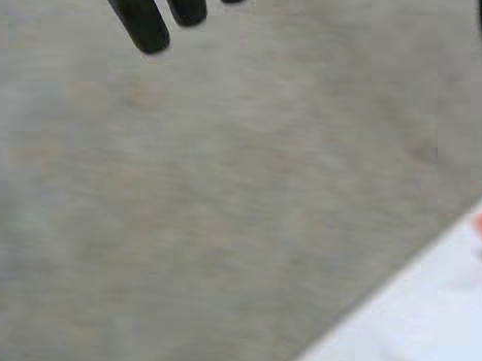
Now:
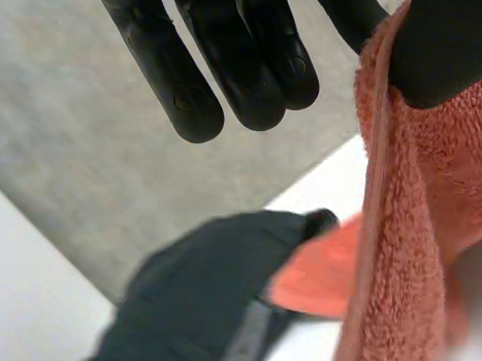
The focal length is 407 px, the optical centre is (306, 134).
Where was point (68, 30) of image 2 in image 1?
[96, 144]
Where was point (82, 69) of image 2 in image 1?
[105, 189]
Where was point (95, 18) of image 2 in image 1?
[126, 130]
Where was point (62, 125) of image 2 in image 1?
[76, 256]
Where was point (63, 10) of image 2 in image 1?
[93, 123]
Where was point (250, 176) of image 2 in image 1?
[302, 325]
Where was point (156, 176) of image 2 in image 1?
[182, 324]
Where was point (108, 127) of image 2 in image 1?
[129, 259]
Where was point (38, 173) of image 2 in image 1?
[40, 319]
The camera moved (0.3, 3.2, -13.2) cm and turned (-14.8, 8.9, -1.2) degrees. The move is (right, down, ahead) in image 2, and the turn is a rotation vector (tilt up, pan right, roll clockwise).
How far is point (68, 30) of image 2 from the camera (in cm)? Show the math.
In image 1: (96, 144)
Lens distortion: small
With the camera's turn undone = (96, 144) rotated by (14.8, -8.9, 1.2) degrees = (1, 27)
Disparity in x = 1 - 68 = -67 px
Pixels from centre = 1 - 306 = -305 px
Depth = (focal length · move right - pixels from centre · move ahead) / disparity = (407 · 0.3 - (-305) · (-13.2)) / (-67) = (122.1 - 4026) / (-67) = -3903.9 / (-67) = 58.3 cm
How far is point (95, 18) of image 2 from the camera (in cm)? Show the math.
In image 1: (126, 130)
Lens distortion: small
With the camera's turn undone = (126, 130) rotated by (14.8, -8.9, 1.2) degrees = (36, 12)
Disparity in x = 36 - 95 = -59 px
Pixels from centre = 36 - 306 = -270 px
Depth = (focal length · move right - pixels from centre · move ahead) / disparity = (407 · 0.3 - (-270) · (-13.2)) / (-59) = (122.1 - 3564) / (-59) = -3441.9 / (-59) = 58.3 cm
